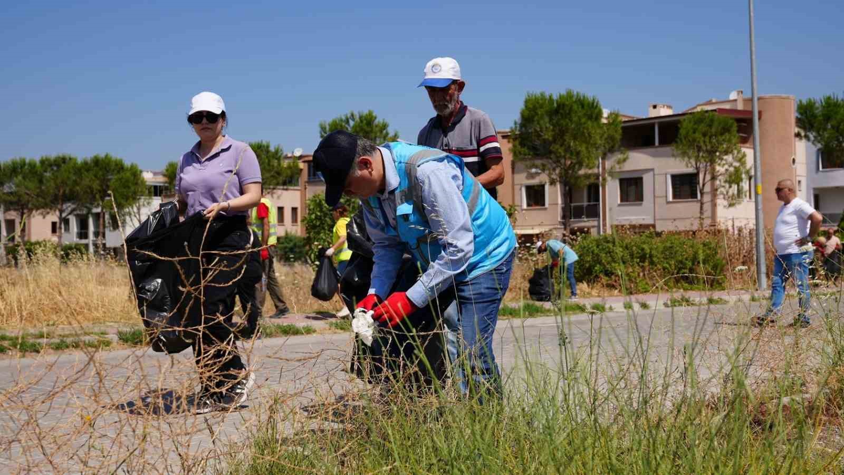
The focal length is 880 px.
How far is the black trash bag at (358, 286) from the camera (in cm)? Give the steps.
Edges: (369, 257), (350, 313)
Physical size ≈ 33.5 cm
Size in the image = √((369 − 350)² + (313 − 257)²) = 59 px
Distance from the camera = focal length × physical size / size in the image = 880 × 33.5 / 59 = 499.7 cm
